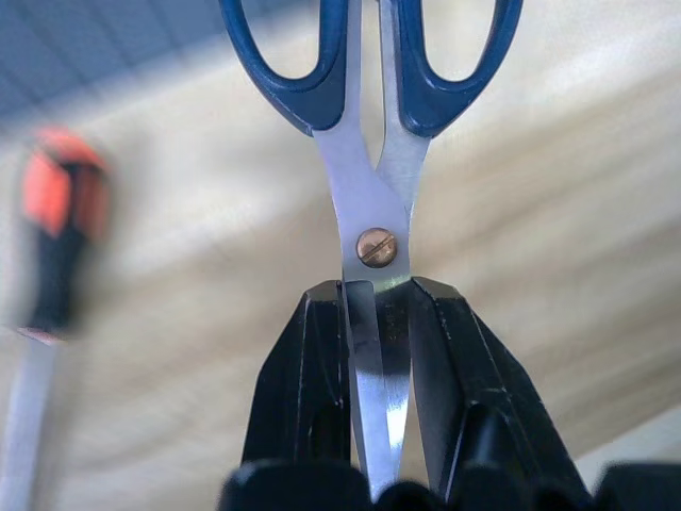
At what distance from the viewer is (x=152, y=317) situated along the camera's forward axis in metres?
0.191

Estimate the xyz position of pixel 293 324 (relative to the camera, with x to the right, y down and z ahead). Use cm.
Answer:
(-0.9, 1.3, 8.1)

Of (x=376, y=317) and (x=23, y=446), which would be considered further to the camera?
(x=23, y=446)

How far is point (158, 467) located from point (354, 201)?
0.474ft

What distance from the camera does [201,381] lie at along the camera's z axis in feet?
0.588

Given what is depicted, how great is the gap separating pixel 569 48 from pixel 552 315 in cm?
14.9

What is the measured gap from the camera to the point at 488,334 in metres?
0.076

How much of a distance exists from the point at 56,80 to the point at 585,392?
27.2 cm

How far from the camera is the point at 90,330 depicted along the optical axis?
0.620ft

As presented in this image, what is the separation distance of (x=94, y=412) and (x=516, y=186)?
0.213 meters

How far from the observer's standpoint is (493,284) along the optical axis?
0.591 ft

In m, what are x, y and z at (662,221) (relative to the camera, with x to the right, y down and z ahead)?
(0.142, -0.016, 0.184)

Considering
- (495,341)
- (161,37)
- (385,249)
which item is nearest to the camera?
(495,341)

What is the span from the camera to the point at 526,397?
0.066 meters

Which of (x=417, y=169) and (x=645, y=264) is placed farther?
(x=645, y=264)

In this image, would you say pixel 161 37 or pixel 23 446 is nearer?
pixel 23 446

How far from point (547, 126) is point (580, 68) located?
4.2 centimetres

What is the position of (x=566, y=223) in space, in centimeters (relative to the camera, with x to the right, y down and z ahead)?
(10.1, -1.5, 18.7)

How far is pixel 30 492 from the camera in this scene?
0.563 ft

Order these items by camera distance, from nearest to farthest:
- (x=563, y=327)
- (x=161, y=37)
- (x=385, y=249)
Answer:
(x=385, y=249) < (x=563, y=327) < (x=161, y=37)

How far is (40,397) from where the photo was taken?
183 millimetres

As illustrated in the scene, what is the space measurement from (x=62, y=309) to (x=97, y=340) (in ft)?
0.070

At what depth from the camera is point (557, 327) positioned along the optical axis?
0.172 m
